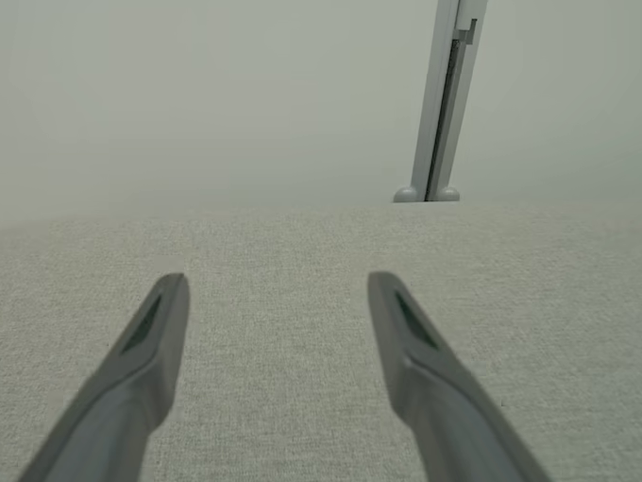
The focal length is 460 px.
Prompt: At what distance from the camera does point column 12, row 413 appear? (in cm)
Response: Roughly 23.2 centimeters from the viewpoint.

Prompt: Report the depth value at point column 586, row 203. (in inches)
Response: It's roughly 19.4 inches from the lens.

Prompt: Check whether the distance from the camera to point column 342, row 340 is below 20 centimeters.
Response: no

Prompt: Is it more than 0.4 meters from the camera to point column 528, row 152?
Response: yes

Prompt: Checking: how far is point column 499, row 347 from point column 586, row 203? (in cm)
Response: 28.8 centimeters

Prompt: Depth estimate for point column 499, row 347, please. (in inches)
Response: Roughly 11.2 inches.

